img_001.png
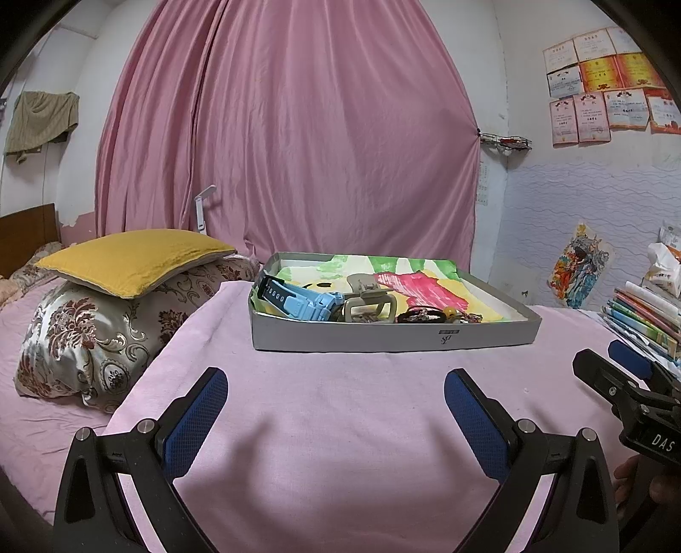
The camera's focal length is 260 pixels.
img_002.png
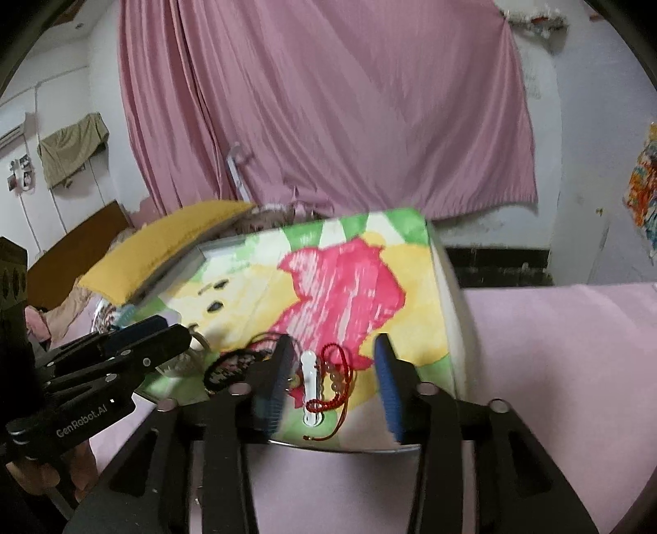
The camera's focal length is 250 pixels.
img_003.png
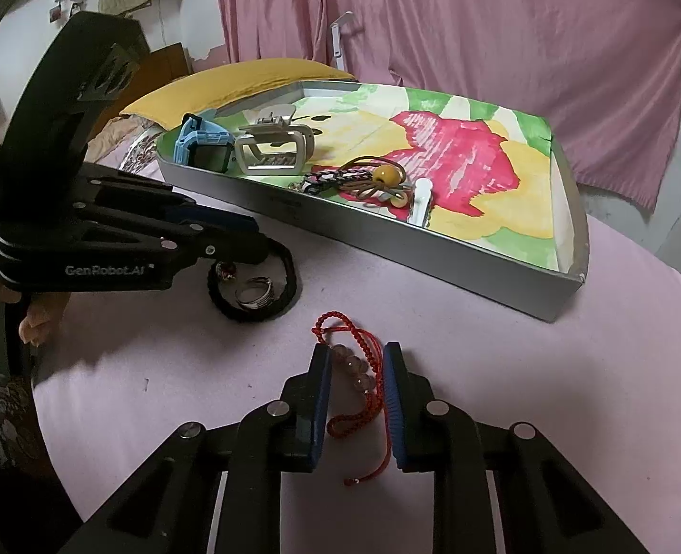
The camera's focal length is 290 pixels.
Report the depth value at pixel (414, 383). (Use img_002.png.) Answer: 3.3 inches
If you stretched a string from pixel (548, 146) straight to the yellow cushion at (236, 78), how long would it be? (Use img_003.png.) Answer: 26.9 inches
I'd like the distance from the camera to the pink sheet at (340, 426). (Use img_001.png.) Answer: 6.0 inches
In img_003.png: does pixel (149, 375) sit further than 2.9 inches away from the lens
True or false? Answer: True
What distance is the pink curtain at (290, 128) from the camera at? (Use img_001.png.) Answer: 44.7 inches
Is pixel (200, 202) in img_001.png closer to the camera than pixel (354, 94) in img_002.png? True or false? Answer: False
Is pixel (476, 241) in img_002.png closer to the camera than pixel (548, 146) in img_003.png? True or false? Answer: False
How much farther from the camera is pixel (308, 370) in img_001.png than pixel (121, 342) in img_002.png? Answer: 3.3 inches
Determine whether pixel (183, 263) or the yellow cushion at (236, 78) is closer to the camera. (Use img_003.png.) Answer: Pixel (183, 263)
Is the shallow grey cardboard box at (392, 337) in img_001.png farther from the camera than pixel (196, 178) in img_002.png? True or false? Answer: False
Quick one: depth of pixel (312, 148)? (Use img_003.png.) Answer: 8.9 inches
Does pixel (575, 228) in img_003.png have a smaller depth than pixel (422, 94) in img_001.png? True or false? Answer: True
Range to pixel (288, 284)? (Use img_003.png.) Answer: 6.0 inches
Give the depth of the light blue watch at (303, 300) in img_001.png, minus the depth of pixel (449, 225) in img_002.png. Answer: -38.4 inches
